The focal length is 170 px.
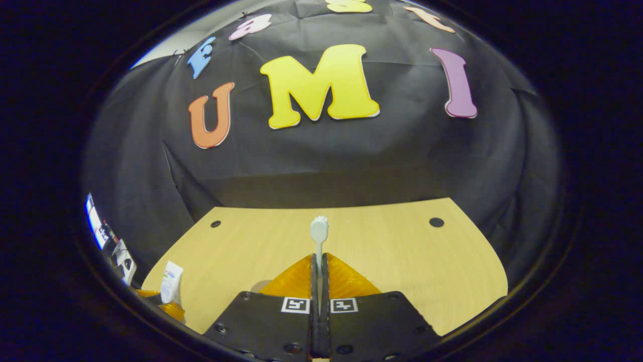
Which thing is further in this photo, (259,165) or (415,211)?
(259,165)

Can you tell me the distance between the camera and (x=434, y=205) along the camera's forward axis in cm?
44.4

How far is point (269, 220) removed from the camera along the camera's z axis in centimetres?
55.4

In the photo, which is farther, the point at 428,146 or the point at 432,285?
the point at 428,146

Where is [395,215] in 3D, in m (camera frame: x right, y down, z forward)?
(0.228, 0.108, 0.459)

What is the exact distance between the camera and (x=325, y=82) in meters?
0.39

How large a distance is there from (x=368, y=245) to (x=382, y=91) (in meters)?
0.48

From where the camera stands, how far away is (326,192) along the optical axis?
54.7cm

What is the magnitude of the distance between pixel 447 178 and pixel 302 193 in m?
0.52

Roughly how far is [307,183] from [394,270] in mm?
399

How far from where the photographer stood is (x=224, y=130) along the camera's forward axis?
519 millimetres

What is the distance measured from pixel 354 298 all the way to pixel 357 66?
555 millimetres

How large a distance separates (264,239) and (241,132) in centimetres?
43.5

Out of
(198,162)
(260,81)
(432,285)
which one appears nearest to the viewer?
(432,285)

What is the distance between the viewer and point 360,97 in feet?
1.27

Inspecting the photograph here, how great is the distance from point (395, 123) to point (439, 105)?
169mm

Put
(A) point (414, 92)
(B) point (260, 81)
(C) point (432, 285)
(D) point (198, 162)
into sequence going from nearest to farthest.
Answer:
(C) point (432, 285)
(A) point (414, 92)
(B) point (260, 81)
(D) point (198, 162)

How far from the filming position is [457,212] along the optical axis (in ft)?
1.25

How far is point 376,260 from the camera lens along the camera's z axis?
323 millimetres

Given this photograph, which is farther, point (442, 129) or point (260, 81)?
point (260, 81)

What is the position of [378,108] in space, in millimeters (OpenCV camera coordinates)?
(159, -244, 388)

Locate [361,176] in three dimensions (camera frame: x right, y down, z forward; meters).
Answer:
(0.123, -0.031, 0.492)

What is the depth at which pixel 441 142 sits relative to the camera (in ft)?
1.21
